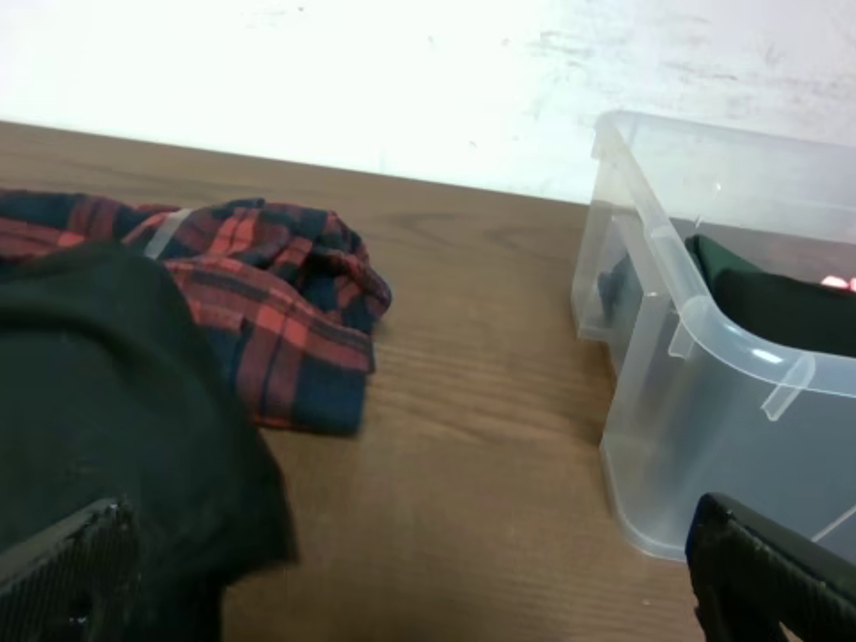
What's the spacing between the jaw tips and the dark cloth near [280, 284], in cm? Answer in JSON.
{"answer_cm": 23.3}
